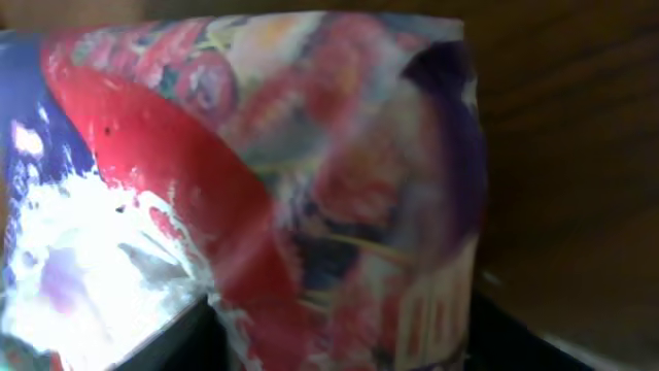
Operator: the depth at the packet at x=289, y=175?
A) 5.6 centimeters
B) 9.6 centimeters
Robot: A) 5.6 centimeters
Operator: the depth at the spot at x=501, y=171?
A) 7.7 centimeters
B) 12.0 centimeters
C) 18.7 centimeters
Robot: A) 7.7 centimeters
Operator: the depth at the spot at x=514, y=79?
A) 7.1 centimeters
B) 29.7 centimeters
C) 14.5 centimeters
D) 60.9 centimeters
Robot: A) 7.1 centimeters
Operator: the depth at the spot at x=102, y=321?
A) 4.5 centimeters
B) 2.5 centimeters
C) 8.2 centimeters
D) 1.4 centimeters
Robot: C) 8.2 centimeters
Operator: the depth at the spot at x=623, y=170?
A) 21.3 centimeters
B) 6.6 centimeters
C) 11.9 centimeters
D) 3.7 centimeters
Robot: B) 6.6 centimeters
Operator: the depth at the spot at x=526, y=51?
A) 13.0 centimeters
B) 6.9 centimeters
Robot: B) 6.9 centimeters
